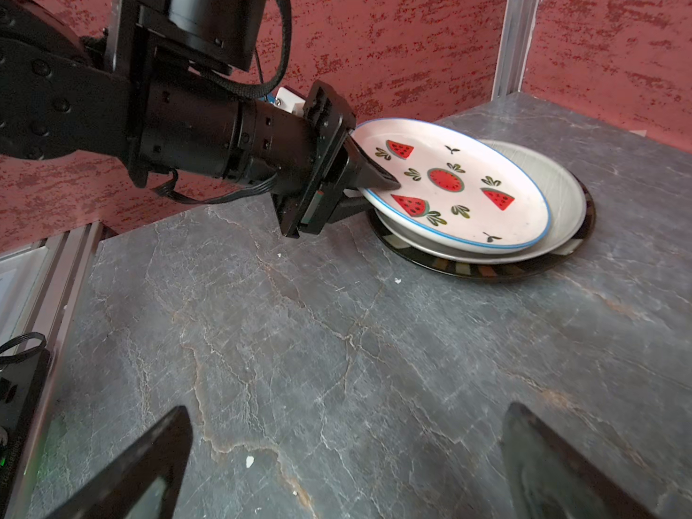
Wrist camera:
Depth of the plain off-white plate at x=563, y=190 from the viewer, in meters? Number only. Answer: 0.312
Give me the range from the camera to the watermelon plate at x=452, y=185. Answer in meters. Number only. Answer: 0.319
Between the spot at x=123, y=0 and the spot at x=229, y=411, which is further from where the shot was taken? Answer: spot at x=229, y=411
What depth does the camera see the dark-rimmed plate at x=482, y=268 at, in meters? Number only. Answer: 0.274
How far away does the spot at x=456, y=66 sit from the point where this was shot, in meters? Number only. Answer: 0.545
